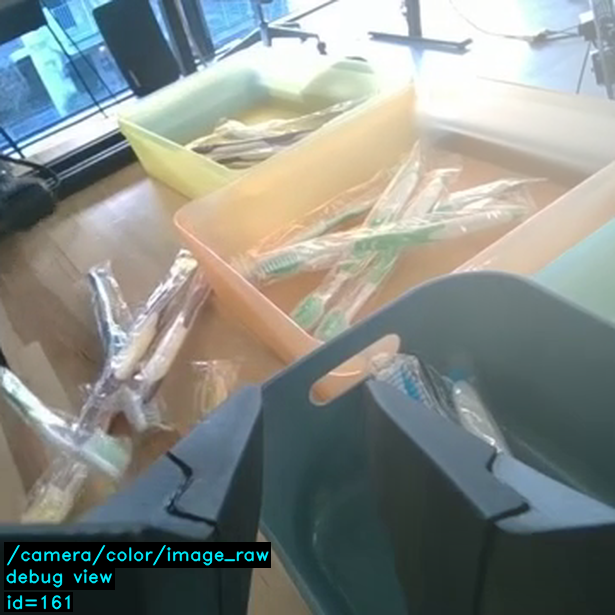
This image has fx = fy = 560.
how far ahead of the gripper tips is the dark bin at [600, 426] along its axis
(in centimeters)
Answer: Around 9.0 centimeters
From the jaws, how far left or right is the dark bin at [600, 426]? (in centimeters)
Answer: 12.0 centimeters to the right
